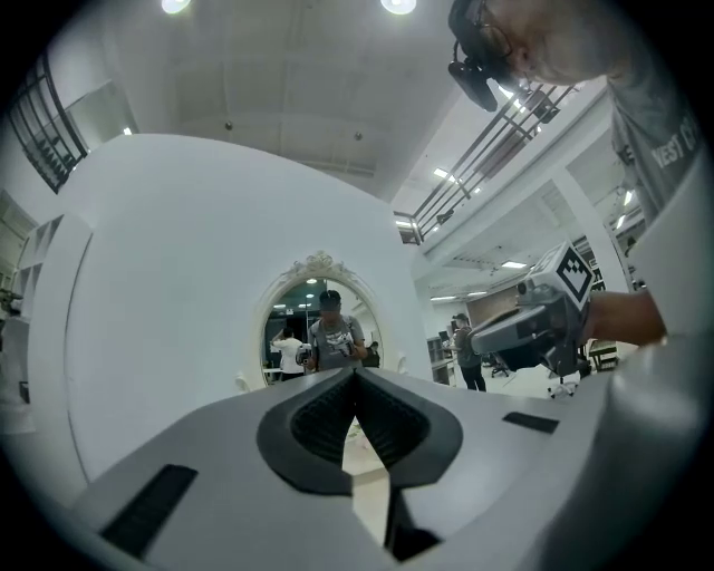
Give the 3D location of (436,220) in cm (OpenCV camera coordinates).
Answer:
(167.4, -135.6, 317.6)

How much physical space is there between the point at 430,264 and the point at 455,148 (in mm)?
3146

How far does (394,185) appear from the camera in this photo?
4.39 m

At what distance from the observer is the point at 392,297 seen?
0.74 meters

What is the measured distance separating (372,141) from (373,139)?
0.130 ft

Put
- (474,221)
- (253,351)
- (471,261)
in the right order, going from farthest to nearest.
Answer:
1. (471,261)
2. (474,221)
3. (253,351)

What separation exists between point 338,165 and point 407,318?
15.884 ft

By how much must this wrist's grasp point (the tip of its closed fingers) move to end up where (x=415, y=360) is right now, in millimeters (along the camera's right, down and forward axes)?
(245, 270, 551)

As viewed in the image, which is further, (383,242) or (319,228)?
(383,242)

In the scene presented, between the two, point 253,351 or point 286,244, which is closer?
point 253,351

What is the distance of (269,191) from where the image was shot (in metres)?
0.74

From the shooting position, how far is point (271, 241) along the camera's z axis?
2.102 feet

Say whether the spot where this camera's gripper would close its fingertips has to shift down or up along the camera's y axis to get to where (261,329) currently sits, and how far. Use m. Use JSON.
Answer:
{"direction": "down", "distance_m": 0.096}

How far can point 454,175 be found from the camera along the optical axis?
2.48 m

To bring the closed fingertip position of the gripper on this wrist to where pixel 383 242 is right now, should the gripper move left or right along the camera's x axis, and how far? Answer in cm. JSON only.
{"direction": "right", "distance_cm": 13.3}

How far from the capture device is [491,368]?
11.921 feet

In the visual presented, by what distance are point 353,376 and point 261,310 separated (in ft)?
1.75

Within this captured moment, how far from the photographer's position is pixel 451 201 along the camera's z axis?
2.84 m

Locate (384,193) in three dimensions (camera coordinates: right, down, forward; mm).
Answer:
(864, -2827, 4755)

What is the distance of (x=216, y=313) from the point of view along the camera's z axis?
481 millimetres

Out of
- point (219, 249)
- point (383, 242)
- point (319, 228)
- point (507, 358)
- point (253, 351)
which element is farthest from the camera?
point (383, 242)

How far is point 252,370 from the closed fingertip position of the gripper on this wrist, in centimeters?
53.5

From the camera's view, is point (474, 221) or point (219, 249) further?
point (474, 221)

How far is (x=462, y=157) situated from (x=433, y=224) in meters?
1.39

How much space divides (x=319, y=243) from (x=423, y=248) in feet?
9.60

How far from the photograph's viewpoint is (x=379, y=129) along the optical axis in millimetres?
3132

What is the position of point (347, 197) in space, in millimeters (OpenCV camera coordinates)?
(-50, -504, 904)
